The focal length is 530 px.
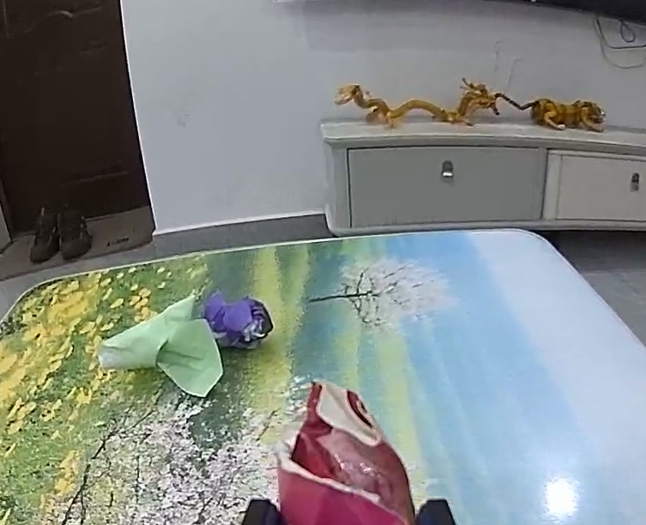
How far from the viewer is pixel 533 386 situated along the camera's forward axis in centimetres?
31.8

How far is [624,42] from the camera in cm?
152.8

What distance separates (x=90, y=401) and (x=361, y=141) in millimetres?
1154

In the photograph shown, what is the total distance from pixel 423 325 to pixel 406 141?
107.2 cm

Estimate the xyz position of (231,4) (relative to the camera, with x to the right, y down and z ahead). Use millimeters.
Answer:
(-284, -811, 1480)

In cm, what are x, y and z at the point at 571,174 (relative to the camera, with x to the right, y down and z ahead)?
(72.8, -29.1, 144.0)

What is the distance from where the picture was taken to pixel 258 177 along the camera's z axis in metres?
1.723

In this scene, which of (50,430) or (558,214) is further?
(558,214)

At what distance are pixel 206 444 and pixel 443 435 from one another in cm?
14.1

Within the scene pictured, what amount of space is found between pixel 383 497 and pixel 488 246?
0.459m

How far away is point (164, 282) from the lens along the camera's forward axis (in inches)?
19.95

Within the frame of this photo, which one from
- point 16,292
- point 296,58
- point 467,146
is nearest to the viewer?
point 467,146

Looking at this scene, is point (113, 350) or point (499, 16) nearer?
point (113, 350)

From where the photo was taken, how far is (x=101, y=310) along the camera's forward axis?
1.542 feet

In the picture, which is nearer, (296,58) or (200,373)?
(200,373)

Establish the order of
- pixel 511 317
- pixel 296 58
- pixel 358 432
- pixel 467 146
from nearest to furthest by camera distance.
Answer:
1. pixel 358 432
2. pixel 511 317
3. pixel 467 146
4. pixel 296 58

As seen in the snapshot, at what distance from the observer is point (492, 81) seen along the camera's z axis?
5.242ft

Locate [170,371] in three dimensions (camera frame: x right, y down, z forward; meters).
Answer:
(-0.105, 0.071, 0.343)

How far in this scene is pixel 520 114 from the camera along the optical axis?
5.142ft

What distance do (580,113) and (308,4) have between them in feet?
2.965

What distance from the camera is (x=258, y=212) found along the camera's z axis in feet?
5.822

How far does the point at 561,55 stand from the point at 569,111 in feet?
0.744

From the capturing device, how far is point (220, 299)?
1.293 feet
